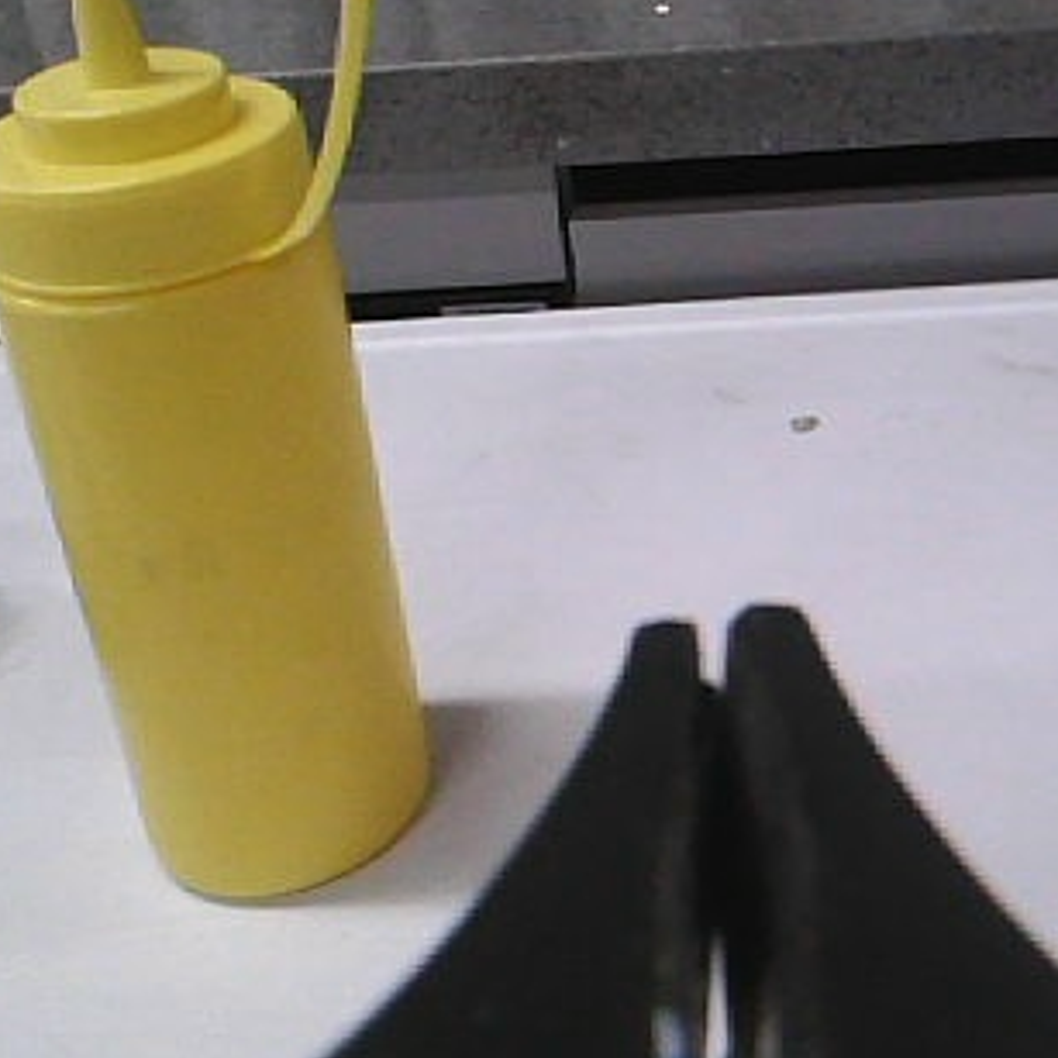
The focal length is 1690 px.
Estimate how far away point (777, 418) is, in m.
0.53
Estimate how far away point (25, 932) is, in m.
0.36
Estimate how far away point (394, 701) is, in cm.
36.6
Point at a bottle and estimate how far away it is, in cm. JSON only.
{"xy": [211, 494], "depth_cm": 31.9}
